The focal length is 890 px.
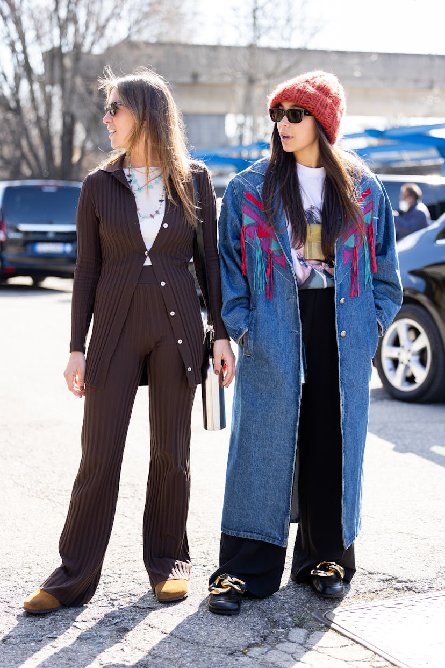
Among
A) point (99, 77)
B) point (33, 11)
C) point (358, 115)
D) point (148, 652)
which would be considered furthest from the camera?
point (358, 115)

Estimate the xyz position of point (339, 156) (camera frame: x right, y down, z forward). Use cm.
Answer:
(44, -67, 334)

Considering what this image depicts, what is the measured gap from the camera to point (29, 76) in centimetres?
2834

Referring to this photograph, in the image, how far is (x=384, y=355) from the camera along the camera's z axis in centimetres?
716

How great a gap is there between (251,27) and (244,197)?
26702 millimetres

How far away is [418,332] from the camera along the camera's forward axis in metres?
6.98

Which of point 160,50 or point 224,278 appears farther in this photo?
point 160,50

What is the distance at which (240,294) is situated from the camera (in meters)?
3.25

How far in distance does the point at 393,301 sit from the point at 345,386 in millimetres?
403

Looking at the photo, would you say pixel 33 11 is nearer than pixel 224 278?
No

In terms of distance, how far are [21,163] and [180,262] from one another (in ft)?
99.6

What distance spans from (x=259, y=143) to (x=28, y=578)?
17.7 metres

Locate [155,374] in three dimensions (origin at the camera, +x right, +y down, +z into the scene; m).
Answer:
(-0.25, 0.15, 3.27)

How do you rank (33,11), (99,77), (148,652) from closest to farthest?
(148,652), (99,77), (33,11)

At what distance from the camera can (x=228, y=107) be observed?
34.4 meters

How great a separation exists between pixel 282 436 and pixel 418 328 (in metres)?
3.86

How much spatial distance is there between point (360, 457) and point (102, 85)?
1.77 m

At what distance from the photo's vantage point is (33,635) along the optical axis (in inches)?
119

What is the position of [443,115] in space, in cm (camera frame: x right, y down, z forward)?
(850, -836, 3406)

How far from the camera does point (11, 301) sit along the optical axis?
1397cm

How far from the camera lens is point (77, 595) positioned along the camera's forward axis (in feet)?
10.6

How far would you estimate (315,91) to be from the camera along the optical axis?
10.6 ft

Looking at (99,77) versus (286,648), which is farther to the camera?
(99,77)
